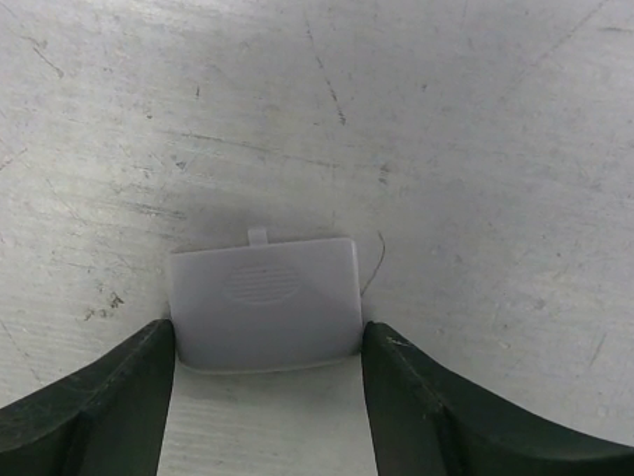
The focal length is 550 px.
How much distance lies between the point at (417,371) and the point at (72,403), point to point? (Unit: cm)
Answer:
Approximately 6.1 centimeters.
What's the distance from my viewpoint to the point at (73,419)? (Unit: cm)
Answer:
Close to 7.7 centimeters.
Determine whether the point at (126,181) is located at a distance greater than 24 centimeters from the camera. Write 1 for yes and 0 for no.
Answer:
0
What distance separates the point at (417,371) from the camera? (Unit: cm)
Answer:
Roughly 10.4 centimeters from the viewpoint.
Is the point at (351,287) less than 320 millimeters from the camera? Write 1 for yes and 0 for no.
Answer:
1
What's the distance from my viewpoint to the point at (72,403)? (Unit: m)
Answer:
About 0.083 meters from the camera.
